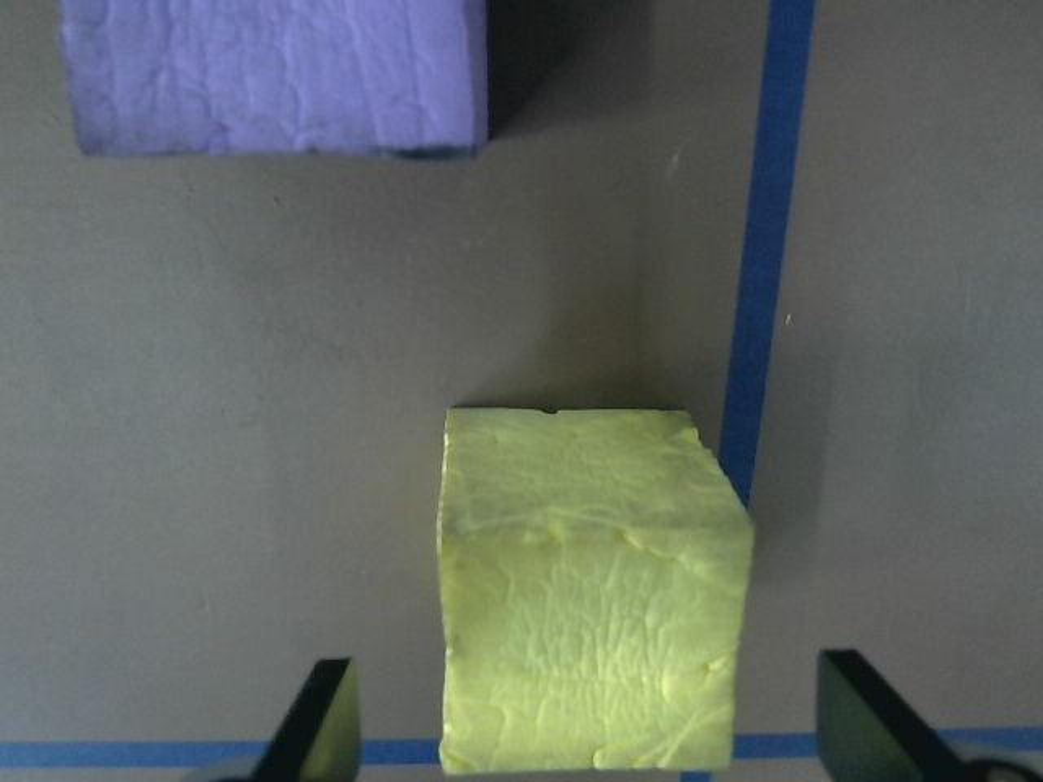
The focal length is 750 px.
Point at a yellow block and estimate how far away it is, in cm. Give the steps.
Pixel: (587, 611)
Edges: (440, 592), (745, 592)
Size in the image = 745 − 440 = 305 px
Real size ≈ 5.8 cm
Distance from the camera = focal length × real size ÷ size in the image = 750 × 5.8 ÷ 305 = 14.3 cm
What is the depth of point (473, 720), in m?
0.15
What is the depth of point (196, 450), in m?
0.20
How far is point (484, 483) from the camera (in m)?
0.16
